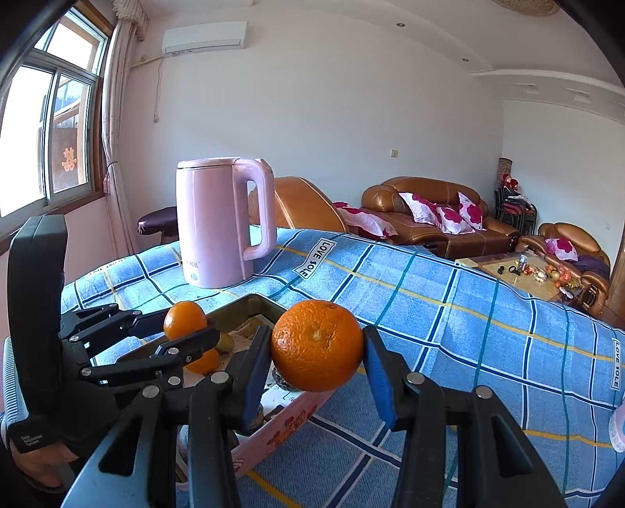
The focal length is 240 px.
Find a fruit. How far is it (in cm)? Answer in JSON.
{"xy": [317, 342], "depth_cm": 9.9}
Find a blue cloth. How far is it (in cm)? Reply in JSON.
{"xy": [459, 325], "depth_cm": 28.4}
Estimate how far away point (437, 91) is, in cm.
218.6
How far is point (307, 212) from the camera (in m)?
1.137
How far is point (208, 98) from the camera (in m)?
1.603
